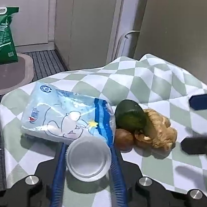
the checked tablecloth at column 159, row 86 / the ginger root at column 159, row 133 distance ... 9.8 centimetres
the floor mat at column 4, row 75 / the surface at column 70, row 90 distance ... 98.3 centimetres
the surface at column 81, row 113 / the surface at column 31, row 49 distance ... 131.6 centimetres
the surface at column 160, row 66 / the surface at column 69, row 26 distance ... 77.2 centimetres
the surface at column 34, row 36 / the surface at column 48, row 59 distance ... 23.2 centimetres
depth to the surface at column 69, row 26 ... 88.8 centimetres
